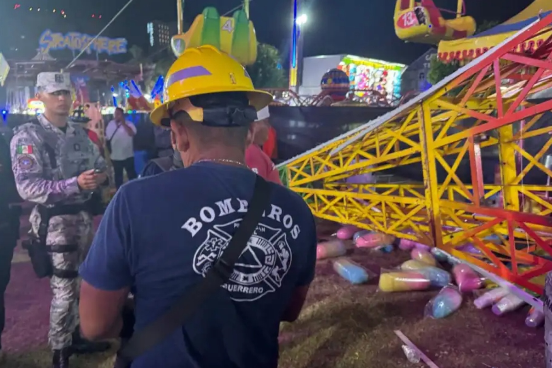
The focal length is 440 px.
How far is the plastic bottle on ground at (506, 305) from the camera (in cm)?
418.0
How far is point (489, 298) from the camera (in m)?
4.312
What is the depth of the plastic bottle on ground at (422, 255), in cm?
541.4
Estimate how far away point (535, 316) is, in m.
3.924
